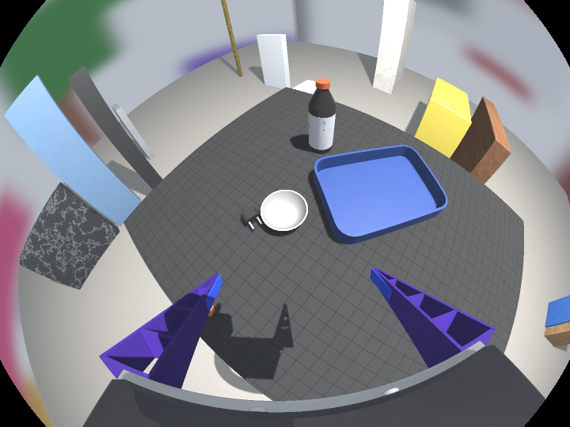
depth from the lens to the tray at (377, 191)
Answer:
Approximately 0.417 m.
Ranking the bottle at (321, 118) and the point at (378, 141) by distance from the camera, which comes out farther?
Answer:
The point at (378, 141).
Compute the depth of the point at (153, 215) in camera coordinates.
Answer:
Approximately 0.446 m.
